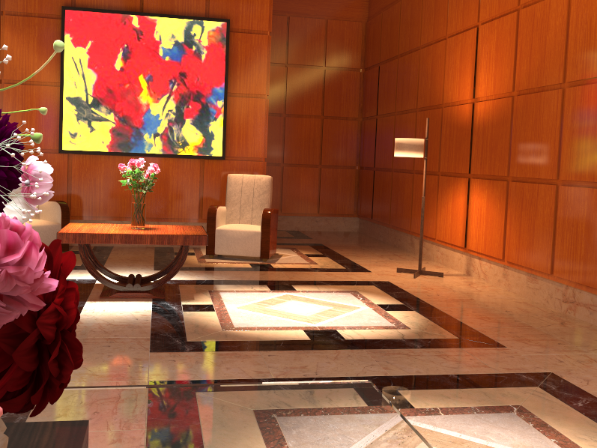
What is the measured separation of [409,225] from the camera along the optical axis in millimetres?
8786

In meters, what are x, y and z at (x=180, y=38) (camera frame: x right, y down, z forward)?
(-1.44, -2.27, 8.01)

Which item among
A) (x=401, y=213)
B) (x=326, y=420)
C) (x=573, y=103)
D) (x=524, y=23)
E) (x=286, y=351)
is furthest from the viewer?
(x=401, y=213)

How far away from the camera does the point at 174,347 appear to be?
4.07m

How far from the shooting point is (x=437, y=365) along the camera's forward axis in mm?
3941

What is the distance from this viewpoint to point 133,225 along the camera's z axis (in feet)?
18.1

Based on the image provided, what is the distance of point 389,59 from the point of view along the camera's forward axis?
31.7 ft

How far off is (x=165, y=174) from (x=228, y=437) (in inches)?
292

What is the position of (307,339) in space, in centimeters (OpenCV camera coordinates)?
(6, 75, 438)

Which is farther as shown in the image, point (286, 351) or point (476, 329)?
point (476, 329)

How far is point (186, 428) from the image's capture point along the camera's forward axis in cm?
106

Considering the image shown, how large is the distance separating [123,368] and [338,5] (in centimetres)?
842

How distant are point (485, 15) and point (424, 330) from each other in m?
3.70

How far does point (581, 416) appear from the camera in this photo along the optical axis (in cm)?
326

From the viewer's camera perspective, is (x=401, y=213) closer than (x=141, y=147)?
No

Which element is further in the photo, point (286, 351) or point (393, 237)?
point (393, 237)

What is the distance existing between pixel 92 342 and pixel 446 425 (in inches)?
86.2

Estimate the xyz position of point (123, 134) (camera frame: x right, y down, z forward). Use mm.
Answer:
(-2133, -1089, 7993)

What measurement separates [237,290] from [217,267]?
3.82 feet

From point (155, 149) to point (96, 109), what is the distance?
0.85m

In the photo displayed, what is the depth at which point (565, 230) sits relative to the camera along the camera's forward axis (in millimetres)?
5446

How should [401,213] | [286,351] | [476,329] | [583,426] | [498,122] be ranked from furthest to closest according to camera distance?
[401,213] → [498,122] → [476,329] → [286,351] → [583,426]

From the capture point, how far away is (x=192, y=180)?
326 inches
